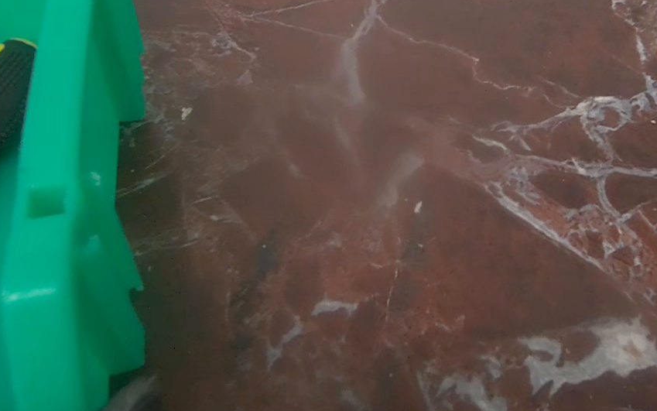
The camera sees the point at (196,296) at a depth of 19 centimetres.
The straight-line distance between the point at (196,296) and the point at (494,340) is 10 centimetres.
The Euclidean distance from the point at (328,192) to the point at (449,131) measures 6 centimetres.
The distance between the lens and the point at (328,192) is 21 centimetres.
The picture puts the point at (449,131) at a depth of 23 centimetres.
The point at (639,175) is more remote from the camera than the point at (494,340) by 4 centimetres.
From where the picture was taken, the point at (256,197) is about 21 centimetres away.
The picture puts the point at (208,83) at a depth of 23 centimetres.
